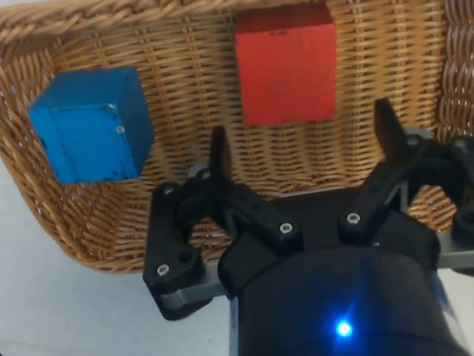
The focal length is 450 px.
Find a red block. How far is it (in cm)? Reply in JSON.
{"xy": [285, 62], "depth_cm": 22.6}
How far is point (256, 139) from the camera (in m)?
0.316
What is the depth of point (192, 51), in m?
0.275
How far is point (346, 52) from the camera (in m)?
0.277
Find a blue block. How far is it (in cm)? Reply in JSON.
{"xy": [92, 123], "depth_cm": 24.1}
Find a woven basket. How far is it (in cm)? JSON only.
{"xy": [186, 44], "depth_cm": 27.3}
